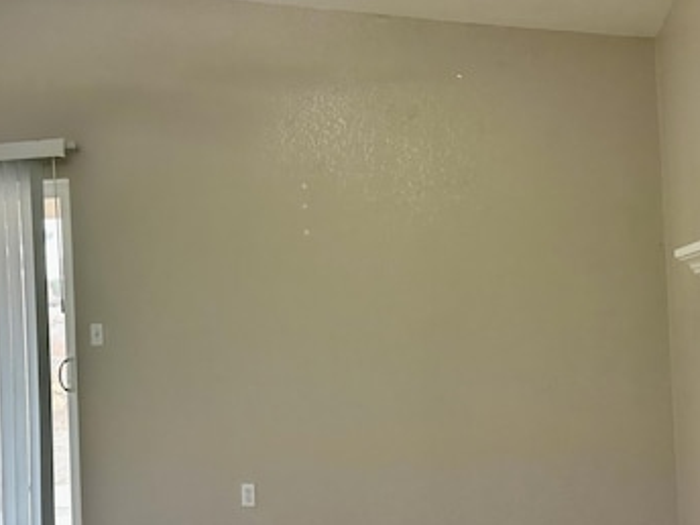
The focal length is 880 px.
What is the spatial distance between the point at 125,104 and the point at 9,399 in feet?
5.05

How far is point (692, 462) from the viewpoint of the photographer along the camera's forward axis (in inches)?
136

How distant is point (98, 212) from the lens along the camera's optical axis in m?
4.25

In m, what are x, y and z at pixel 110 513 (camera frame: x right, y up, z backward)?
(-1.17, -1.23, -4.18)

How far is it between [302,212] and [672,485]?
204 cm

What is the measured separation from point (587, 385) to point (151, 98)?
2.43 meters

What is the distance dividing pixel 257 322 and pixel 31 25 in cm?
186

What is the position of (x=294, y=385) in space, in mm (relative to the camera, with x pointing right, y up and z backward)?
(-266, -582, -4101)

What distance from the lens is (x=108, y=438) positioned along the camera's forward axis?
4.20 meters

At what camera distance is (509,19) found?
388cm

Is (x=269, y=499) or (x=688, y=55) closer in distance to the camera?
(x=688, y=55)

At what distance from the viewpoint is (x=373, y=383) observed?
404 centimetres

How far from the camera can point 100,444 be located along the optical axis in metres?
4.20

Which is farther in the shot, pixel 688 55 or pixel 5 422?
pixel 5 422

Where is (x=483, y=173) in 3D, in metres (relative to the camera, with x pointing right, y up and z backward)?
(0.60, 0.39, -3.99)

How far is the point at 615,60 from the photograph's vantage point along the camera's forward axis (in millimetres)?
3905

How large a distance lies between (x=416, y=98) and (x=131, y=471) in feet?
7.31

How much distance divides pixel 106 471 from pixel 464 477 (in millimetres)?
1726

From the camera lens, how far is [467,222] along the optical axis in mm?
3997

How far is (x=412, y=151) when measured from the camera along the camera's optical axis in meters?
4.05

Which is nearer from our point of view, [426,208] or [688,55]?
[688,55]
